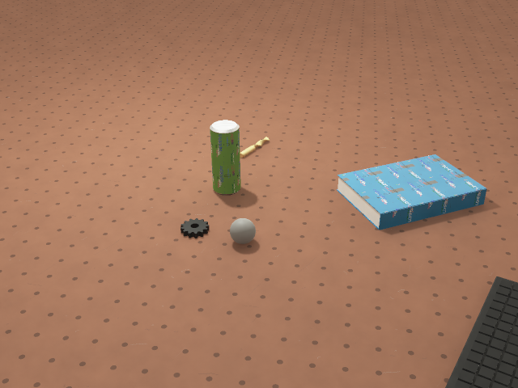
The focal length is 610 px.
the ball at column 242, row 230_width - 4 cm
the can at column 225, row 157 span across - 5 cm
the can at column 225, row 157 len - 14 cm
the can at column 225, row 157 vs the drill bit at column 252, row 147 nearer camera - The can
